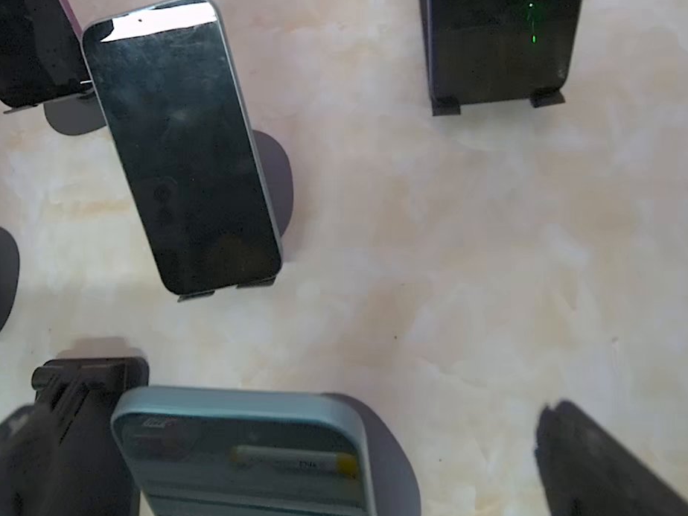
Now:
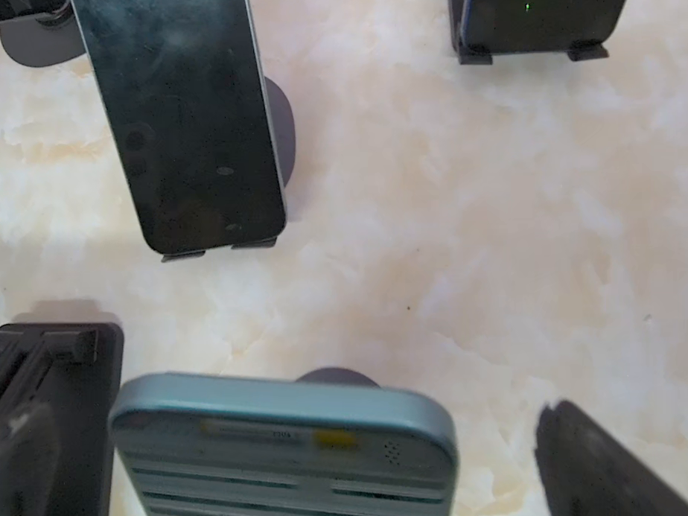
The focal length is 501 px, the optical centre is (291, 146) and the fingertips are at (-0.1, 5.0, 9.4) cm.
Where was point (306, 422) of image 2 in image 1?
[247, 421]
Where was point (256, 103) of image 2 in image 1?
[248, 163]
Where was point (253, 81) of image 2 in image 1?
[244, 146]
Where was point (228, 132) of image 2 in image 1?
[226, 189]
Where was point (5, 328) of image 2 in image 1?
[50, 363]
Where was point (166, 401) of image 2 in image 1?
[142, 409]
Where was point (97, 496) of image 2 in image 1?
[127, 513]
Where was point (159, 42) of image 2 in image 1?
[166, 118]
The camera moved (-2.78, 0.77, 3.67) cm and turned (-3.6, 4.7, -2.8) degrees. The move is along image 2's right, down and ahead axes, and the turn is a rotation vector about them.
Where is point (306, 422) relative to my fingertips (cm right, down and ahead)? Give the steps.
In image 1: (247, 421)
Lens distortion: small
Corrected for the turn = (247, 421) rotated by (3.6, -4.7, 2.8) degrees = (195, 381)
Shift in x = 195 - 306 = -111 px
Pixels from centre = 195 - 291 = -96 px
Depth = (focal length * move right - pixels from centre * move ahead) / shift = (501 * (-2.78) - (-96) * 3.67) / (-111) = (-1392.78 - (-352.32)) / (-111) = -1040.46 / (-111) = 9.4 cm
Right of the camera ~ 0.3 cm
Down from the camera ~ 4.8 cm
From the fingertips = (right, down, depth) - fingertips = (0.3, 4.8, 9.4) - (-0.1, 5.0, 9.4) = (0.4, -0.2, 0.0) cm
Is that point where the fingertips would close? yes
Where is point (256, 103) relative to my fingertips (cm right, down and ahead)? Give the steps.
In image 1: (248, 163)
Lens distortion: small
Corrected for the turn = (248, 163) rotated by (3.6, -4.7, 2.8) degrees = (206, 128)
Shift in x = 206 - 256 = -50 px
Pixels from centre = 206 - 291 = -85 px
Depth = (focal length * move right - pixels from centre * move ahead) / shift = (501 * (-2.78) - (-85) * 3.67) / (-50) = (-1392.78 - (-311.95)) / (-50) = -1080.83 / (-50) = 21.6 cm
Right of the camera = (x - centre x) * depth / focal length = (256 - 291) * 21.6 / 501 = -1.5 cm
Down from the camera = (y - centre y) * depth / focal length = (103 - 146) * 21.6 / 501 = -1.9 cm
From the fingertips = (right, down, depth) - fingertips = (-1.5, -1.9, 21.6) - (-0.1, 5.0, 9.4) = (-1.4, -6.9, 12.2) cm
Is that point where the fingertips would close? no
